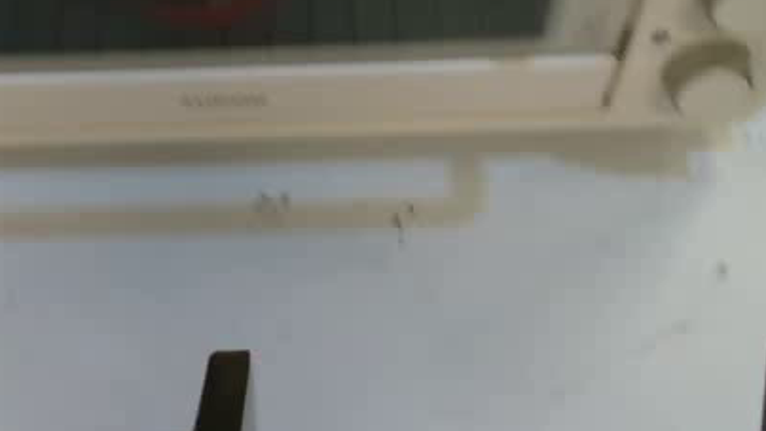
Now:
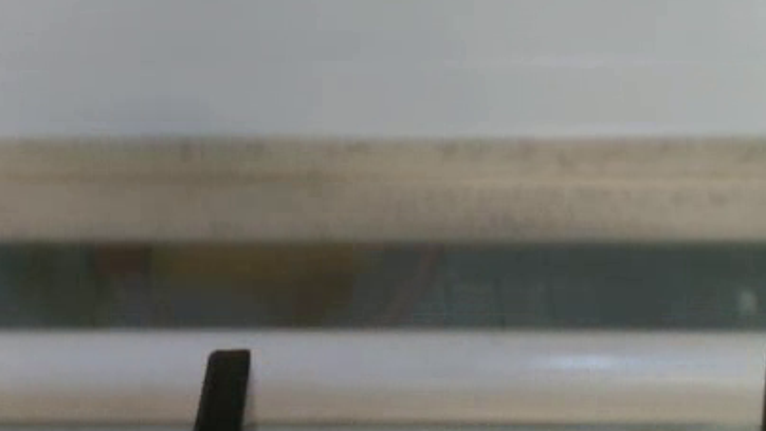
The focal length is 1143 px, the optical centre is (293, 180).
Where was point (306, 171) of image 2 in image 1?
out of view
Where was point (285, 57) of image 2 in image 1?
out of view
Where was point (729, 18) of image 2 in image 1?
out of view
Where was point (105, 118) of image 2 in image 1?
out of view
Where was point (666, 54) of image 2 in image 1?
out of view
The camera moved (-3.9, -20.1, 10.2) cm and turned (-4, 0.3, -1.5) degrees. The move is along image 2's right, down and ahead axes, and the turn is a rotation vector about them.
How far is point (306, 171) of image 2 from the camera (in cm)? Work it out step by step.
Same point in image 1: out of view, so can't triangulate
Depth: about 26.7 cm
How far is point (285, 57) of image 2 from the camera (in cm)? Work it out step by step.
Same point in image 1: out of view, so can't triangulate
Depth: about 26.6 cm
